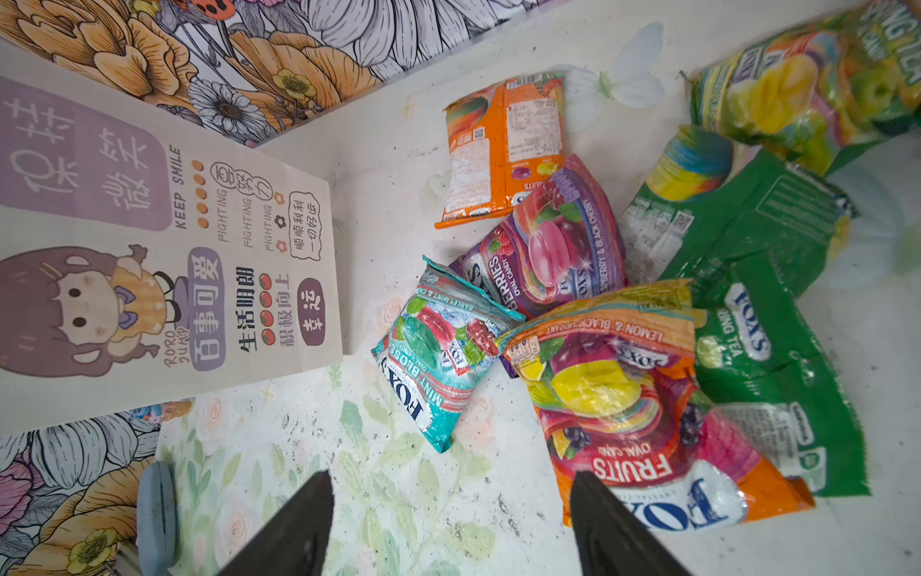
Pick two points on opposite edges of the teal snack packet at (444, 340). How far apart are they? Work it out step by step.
Physical size ≈ 13.2 cm
Edges: (405, 408), (475, 287)
Size in pixels = √((475 − 405)² + (408 − 287)²) = 140 px
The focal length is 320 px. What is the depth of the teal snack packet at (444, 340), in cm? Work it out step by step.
Depth = focal length × physical size / size in pixels = 320 × 13.2 / 140 = 30.2 cm
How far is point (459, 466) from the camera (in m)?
0.308
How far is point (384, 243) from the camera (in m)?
0.414
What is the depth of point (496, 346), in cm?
25.7
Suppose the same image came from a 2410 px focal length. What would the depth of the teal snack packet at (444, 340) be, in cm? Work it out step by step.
Depth = focal length × physical size / size in pixels = 2410 × 13.2 / 140 = 227.2 cm
